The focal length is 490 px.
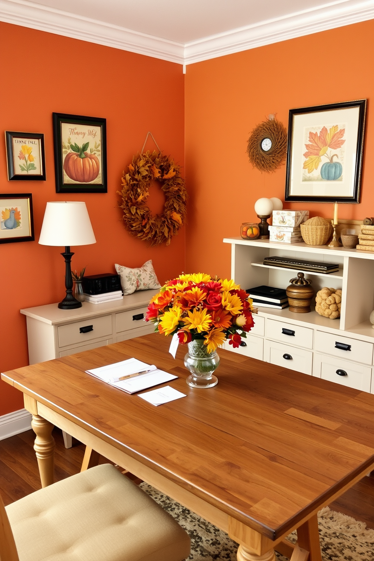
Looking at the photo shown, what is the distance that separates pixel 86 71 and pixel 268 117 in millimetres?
1360

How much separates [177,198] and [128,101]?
86cm

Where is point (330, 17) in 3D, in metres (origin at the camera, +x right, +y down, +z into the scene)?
(0.92, -1.69, 3.18)

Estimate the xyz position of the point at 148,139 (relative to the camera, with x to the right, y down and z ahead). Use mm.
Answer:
(-314, -1148, 4004)

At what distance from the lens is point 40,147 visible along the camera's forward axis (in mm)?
3326

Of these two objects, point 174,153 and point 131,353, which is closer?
point 131,353

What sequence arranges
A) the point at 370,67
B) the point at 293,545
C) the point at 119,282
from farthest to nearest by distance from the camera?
1. the point at 119,282
2. the point at 370,67
3. the point at 293,545

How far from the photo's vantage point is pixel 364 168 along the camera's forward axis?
3.19 m

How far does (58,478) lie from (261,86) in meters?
3.01

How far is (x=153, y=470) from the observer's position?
58.2 inches

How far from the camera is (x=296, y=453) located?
4.84 ft

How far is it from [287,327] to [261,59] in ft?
6.52

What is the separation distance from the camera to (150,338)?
256 cm

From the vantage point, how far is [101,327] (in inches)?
133

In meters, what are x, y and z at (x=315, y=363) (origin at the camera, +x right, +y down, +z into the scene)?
(0.82, 0.53, 3.15)

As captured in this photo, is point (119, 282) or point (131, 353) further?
point (119, 282)

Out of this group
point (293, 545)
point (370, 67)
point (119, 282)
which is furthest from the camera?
point (119, 282)

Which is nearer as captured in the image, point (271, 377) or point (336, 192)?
point (271, 377)

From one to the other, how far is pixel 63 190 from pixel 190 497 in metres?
2.59

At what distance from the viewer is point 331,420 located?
1689 millimetres

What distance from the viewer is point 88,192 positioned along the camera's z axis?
3.65 m

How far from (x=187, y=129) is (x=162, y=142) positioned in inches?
12.1

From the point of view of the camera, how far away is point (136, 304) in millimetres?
3539
